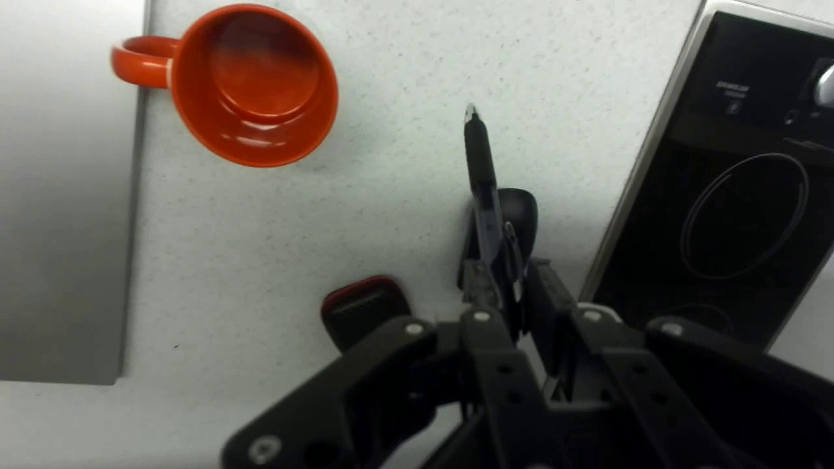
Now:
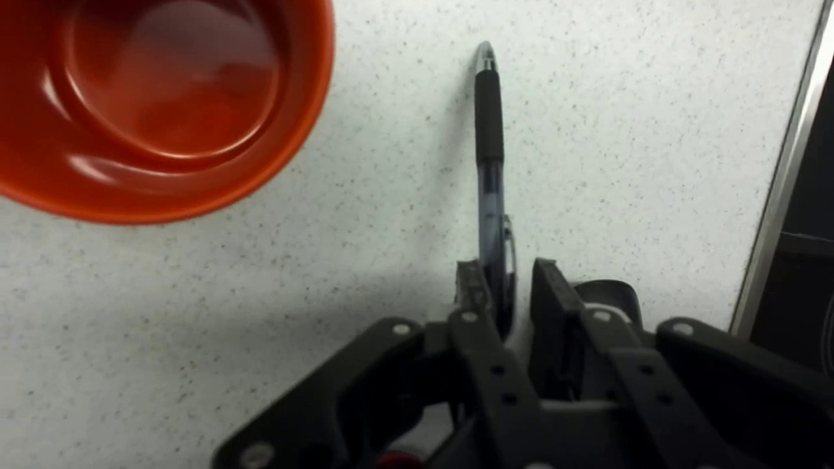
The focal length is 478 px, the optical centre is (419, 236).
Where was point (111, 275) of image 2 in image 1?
[232, 173]
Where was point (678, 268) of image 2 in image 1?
[572, 182]
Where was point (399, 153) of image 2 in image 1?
[385, 109]
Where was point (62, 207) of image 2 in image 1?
[238, 161]
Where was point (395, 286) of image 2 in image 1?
[383, 185]
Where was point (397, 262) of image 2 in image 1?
[383, 172]
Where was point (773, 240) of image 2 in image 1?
[644, 167]
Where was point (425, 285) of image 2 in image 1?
[401, 186]
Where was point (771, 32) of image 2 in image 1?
[652, 24]
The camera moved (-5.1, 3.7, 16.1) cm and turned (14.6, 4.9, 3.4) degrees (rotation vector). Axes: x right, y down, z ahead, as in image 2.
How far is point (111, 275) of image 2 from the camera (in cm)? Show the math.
Match in image 1: (232, 173)
Lens distortion: small
With the camera's turn undone = (232, 173) rotated by (-14.6, -4.9, -3.4) degrees = (183, 308)
Parallax in x = 183 - 111 = 72 px
Pixels from centre = 183 - 419 = -236 px
Depth = (focal length · move right - pixels from centre · move ahead) / parallax = (478 · (-5.1) - (-236) · 16.1) / 72 = (-2437.8 - (-3799.6)) / 72 = 1361.8 / 72 = 18.9 cm
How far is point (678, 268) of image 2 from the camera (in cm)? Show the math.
Match in image 1: (572, 182)
Lens distortion: small
With the camera's turn undone = (572, 182) rotated by (-14.6, -4.9, -3.4) degrees = (528, 297)
Parallax in x = 528 - 678 = -150 px
Pixels from centre = 528 - 419 = 109 px
Depth = (focal length · move right - pixels from centre · move ahead) / parallax = (478 · (-5.1) - 109 · 16.1) / (-150) = (-2437.8 - 1754.9) / (-150) = -4192.7 / (-150) = 28.0 cm
